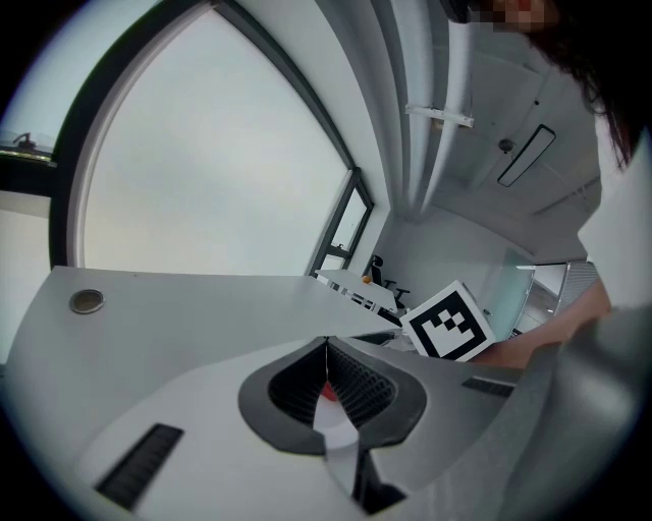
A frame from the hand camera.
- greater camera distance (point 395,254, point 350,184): Point 395,254.
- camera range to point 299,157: 0.9 m.
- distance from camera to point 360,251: 2.2 m.
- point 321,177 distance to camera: 1.2 m.
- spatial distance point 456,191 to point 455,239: 1.0 m.
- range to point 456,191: 2.4 m.
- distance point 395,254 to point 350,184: 1.9 m.
